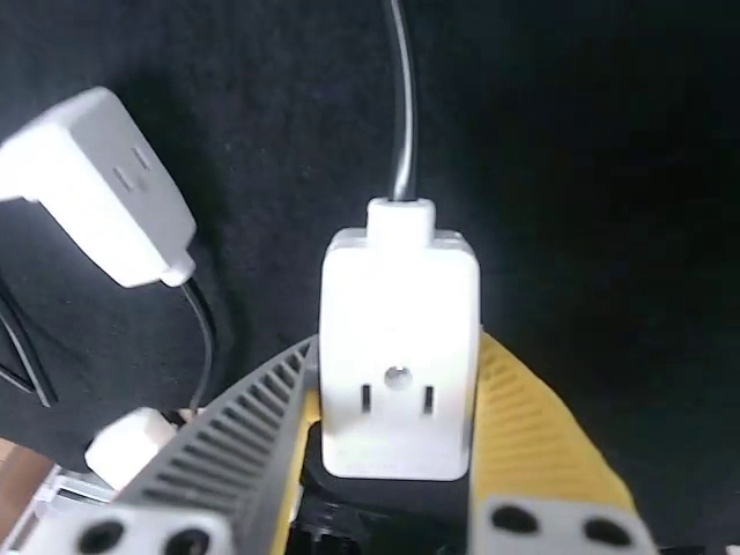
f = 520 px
Q1. Tell me the distance between the camera and the white outlet socket located at [400, 347].
A1. ~10.9 cm

Q2. dist the point at [219, 145] to the white outlet socket located at [400, 347]?
A2. ~8.3 cm

Q3. Which is closest to the camera between the point at [169, 265] and the point at [275, 46]?
A3. the point at [275, 46]

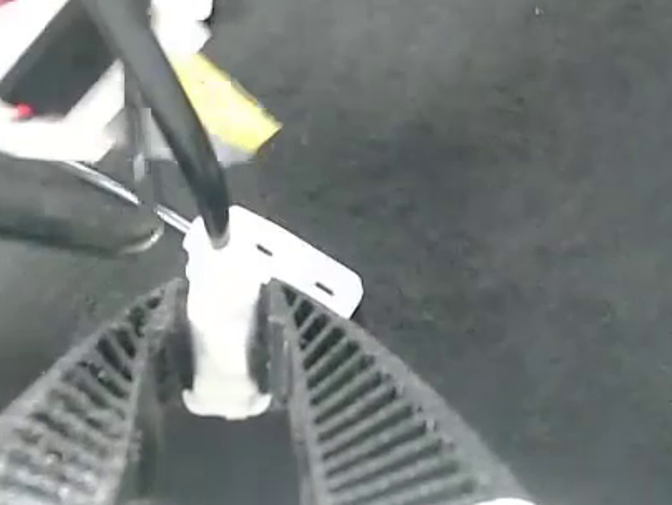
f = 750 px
Q4. Tell me the distance between the camera and the point at [515, 128].
A4. ~25.3 cm

Q5. dist the point at [437, 211] to the point at [350, 306]?
A5. ~4.2 cm

Q6. Which is closest to the camera between the white plug located at [221, 339] and the point at [448, 504]?
A6. the point at [448, 504]

